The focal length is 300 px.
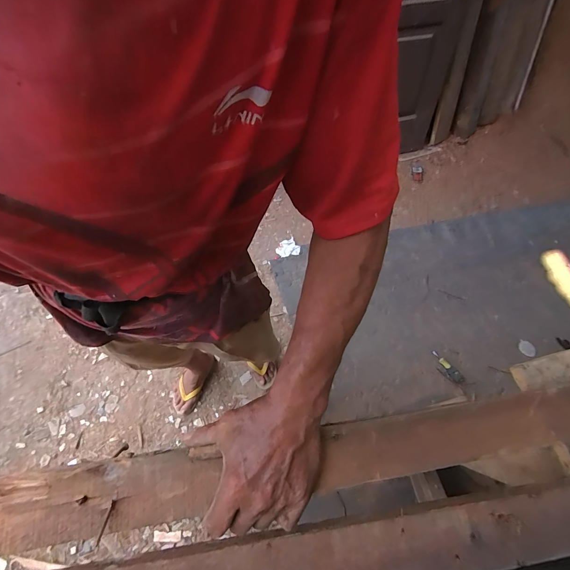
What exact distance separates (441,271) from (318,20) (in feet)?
4.589

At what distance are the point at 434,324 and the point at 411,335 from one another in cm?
11.2

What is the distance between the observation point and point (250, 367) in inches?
47.30

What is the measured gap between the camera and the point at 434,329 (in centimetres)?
126.6

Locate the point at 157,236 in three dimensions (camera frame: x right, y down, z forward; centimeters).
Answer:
(-10.7, -4.1, 25.6)

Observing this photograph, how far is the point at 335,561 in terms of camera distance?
29.5 centimetres

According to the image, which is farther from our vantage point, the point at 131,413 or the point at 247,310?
the point at 131,413

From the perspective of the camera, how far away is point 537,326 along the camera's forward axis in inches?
49.02

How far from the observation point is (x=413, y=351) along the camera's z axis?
1.221 meters

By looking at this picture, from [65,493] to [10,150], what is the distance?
0.297 metres

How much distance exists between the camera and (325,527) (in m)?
0.308

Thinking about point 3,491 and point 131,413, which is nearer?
point 3,491

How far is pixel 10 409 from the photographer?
1106mm

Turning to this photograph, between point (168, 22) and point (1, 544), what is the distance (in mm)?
415

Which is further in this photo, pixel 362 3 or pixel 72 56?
pixel 362 3

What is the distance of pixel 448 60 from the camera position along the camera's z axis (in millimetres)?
1238

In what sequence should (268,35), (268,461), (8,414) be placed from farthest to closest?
(8,414), (268,461), (268,35)

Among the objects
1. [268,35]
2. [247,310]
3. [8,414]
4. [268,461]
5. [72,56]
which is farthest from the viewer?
[8,414]

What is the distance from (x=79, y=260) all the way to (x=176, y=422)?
3.423 feet

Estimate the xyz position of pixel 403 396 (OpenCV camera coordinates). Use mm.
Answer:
(451, 425, 1150)

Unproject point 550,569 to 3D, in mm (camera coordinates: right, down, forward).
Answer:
(259, 278, 295)

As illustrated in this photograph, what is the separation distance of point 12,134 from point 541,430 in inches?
20.60

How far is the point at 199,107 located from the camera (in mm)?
171
